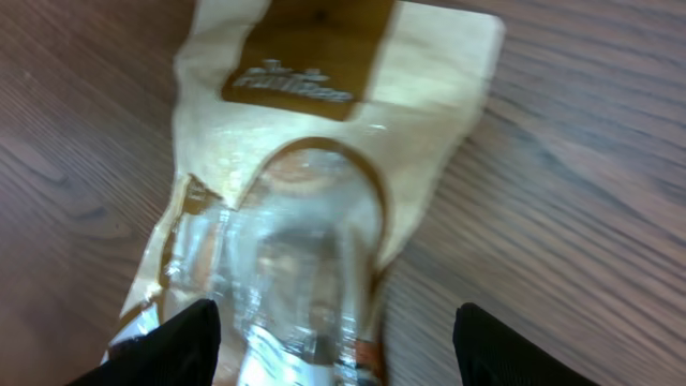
Operator: Which way, and how far, should the hand shift sideways to be centered on the packet near (x=332, y=87)? (Unit: centimetres)
Robot: Left 0.3 centimetres.
Operator: Give me the range from the camera to the packet near (x=332, y=87). (Unit: centimetres)
Robot: 14.8 centimetres.
